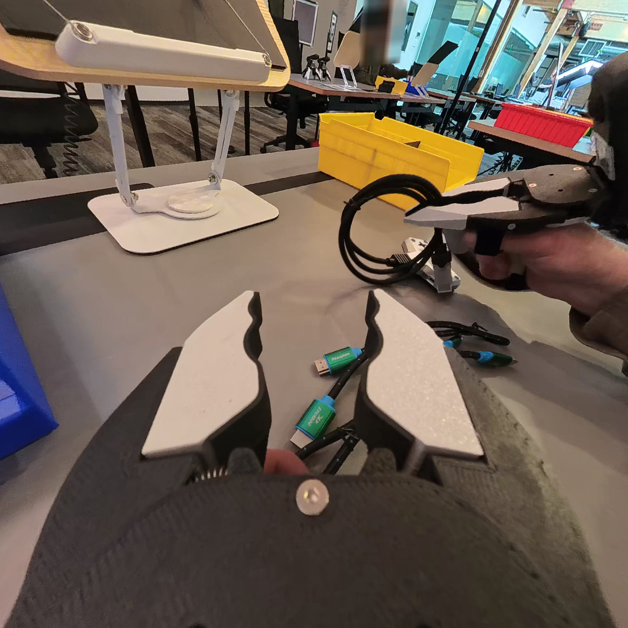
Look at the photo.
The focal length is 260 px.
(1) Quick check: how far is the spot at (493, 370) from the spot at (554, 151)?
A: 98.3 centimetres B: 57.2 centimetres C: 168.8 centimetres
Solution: C: 168.8 centimetres
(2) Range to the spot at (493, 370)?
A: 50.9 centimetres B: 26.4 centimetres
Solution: B: 26.4 centimetres
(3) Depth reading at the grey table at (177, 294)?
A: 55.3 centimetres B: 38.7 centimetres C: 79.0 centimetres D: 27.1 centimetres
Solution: D: 27.1 centimetres
